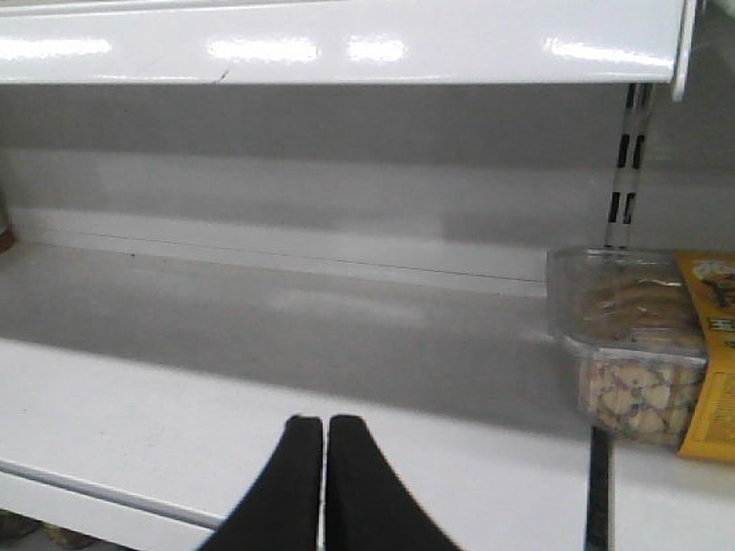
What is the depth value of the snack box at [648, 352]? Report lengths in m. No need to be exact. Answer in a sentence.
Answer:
Seen from the camera, the snack box at [648, 352] lies at a depth of 0.39m.
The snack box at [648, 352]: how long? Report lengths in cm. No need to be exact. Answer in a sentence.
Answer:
Measured along its longest side, the snack box at [648, 352] is about 15cm.
